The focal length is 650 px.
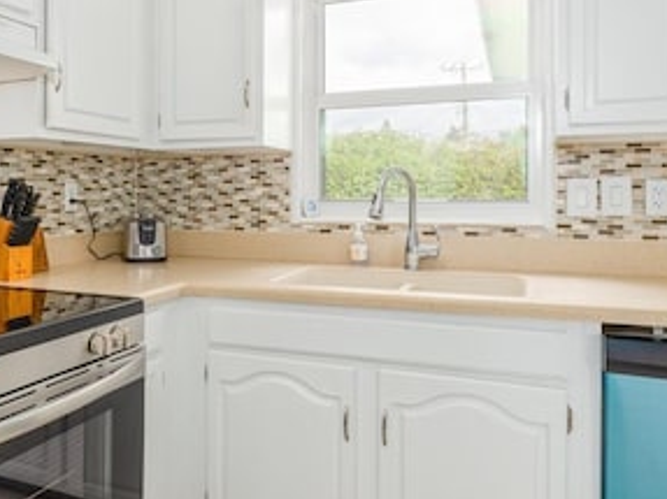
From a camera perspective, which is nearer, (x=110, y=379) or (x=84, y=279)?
(x=110, y=379)

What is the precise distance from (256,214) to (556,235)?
3.68 ft

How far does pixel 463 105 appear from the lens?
2476 millimetres

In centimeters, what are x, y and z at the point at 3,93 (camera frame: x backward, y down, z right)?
(-186, -48, -102)

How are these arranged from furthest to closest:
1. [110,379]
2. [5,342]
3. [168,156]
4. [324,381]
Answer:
1. [168,156]
2. [324,381]
3. [110,379]
4. [5,342]

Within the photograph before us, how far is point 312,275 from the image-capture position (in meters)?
2.31

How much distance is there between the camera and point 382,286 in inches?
82.9

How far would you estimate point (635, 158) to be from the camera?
217 cm

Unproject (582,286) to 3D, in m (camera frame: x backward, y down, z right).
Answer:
(-1.98, 0.10, 0.71)

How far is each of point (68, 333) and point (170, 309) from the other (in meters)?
0.49

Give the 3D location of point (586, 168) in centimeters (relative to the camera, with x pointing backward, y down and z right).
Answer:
(-222, -28, 82)

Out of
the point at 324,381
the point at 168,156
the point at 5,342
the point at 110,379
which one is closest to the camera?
the point at 5,342

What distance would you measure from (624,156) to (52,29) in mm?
1853

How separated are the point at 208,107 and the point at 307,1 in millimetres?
670

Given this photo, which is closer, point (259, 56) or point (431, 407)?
point (431, 407)

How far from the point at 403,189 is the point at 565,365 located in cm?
103

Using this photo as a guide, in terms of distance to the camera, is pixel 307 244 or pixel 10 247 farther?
pixel 307 244

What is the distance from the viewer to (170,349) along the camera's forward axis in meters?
1.91

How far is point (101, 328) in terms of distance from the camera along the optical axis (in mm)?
1548

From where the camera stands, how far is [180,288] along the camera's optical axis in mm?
1905

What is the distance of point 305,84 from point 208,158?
514mm

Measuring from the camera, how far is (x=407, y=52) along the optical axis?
8.30 feet

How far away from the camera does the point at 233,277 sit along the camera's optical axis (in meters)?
2.09
